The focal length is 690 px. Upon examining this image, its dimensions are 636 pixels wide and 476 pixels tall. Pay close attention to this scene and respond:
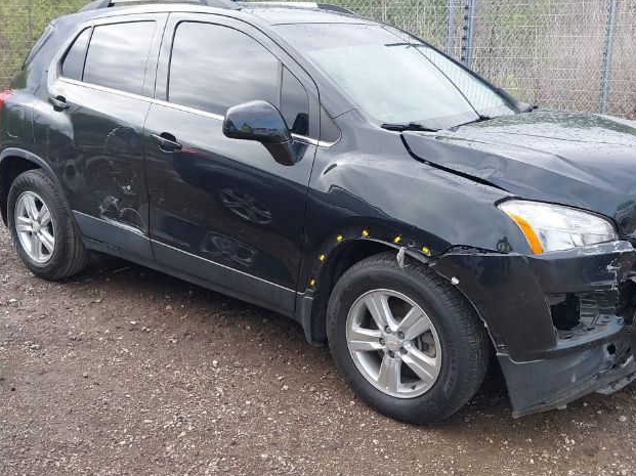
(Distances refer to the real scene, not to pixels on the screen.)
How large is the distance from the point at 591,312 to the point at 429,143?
97 cm

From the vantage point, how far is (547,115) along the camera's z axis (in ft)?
12.6

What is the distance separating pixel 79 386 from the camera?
3.54 metres

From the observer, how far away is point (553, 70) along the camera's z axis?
8419 mm

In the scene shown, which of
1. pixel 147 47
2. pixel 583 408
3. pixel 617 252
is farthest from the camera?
pixel 147 47

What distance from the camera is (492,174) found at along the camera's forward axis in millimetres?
2831

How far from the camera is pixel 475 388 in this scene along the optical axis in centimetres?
289

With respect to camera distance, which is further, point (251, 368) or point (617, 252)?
point (251, 368)

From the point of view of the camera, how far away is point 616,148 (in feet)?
10.2

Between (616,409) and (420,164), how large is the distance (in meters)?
1.50

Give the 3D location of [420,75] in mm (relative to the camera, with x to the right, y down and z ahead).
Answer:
(576, -915, 3834)

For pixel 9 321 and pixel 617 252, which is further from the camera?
pixel 9 321

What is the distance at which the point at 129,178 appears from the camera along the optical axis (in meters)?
3.97

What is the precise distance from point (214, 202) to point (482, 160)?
1.41m

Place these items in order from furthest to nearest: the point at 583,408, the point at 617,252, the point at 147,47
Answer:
the point at 147,47 → the point at 583,408 → the point at 617,252

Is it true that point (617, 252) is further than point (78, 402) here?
No

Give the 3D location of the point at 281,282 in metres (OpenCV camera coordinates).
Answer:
(-0.18, 0.22, 3.43)

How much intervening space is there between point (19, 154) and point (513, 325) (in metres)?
3.45

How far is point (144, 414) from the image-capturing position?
3286mm

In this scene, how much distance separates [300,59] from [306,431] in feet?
5.78

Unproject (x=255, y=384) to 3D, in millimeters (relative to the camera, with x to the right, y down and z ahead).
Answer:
(-313, 734, 3530)

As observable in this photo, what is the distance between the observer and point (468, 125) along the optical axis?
3.45 m

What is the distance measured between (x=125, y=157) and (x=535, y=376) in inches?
98.6
